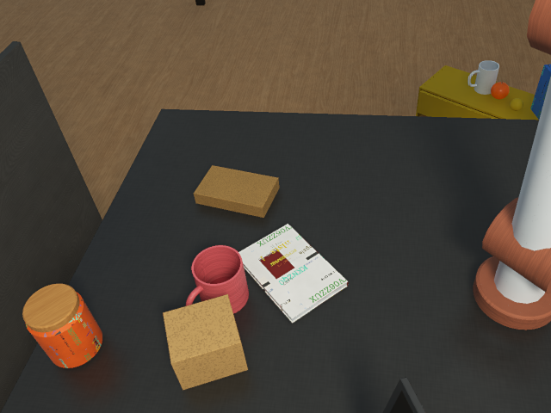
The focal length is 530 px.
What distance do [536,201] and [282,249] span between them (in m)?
0.435

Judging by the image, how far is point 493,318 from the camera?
0.817 metres

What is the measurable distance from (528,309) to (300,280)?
35.6cm

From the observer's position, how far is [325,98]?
2.858m

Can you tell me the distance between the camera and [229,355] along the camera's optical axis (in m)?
0.758

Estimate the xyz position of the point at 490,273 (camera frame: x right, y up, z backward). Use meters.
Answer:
(0.345, -0.107, -0.844)

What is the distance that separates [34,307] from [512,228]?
27.19 inches

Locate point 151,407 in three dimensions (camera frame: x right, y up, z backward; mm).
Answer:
(-180, -292, -773)

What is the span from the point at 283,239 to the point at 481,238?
354 millimetres

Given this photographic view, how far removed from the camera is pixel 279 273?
2.982ft

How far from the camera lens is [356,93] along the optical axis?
9.410ft

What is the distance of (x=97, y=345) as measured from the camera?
836 mm

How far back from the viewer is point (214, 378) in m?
0.789

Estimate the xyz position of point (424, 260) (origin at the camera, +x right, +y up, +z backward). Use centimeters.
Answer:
(26.0, -9.4, -91.7)

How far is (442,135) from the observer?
1152 millimetres

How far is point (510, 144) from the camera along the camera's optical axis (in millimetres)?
1113

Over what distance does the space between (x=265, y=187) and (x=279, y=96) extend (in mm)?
1950

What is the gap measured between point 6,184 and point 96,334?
58.6 centimetres
